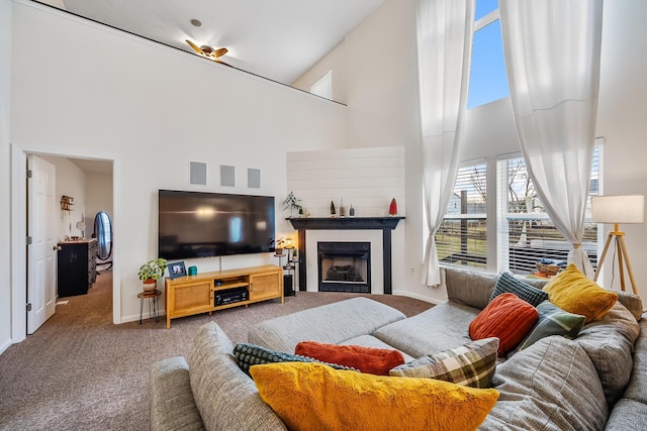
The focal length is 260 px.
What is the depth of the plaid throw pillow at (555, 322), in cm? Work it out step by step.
Edge pixels: (546, 300), (524, 349)
Physical size ≈ 27.3 cm
Size in pixels = √((546 - 524)² + (349 - 300)²) = 54 px
Distance from the camera = focal length · physical size / size in pixels = 260 · 27.3 / 54 = 131.4 cm
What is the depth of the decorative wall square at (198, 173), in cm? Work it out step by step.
Edge pixels: (198, 161), (198, 185)
Physical size ≈ 32.6 cm
Size in pixels = 185 - 161 = 24 px
Distance from the camera = focal length · physical size / size in pixels = 260 · 32.6 / 24 = 353.2 cm
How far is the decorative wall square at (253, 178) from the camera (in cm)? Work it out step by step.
Edge pixels: (254, 168), (254, 188)
Physical size ≈ 31.8 cm
Size in pixels = 188 - 168 = 20 px
Distance from the camera = focal length · physical size / size in pixels = 260 · 31.8 / 20 = 413.4 cm
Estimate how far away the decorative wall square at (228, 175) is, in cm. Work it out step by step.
Edge pixels: (227, 165), (227, 186)
Physical size ≈ 31.8 cm
Size in pixels = 186 - 165 = 21 px
Distance from the camera = focal length · physical size / size in pixels = 260 · 31.8 / 21 = 393.7 cm
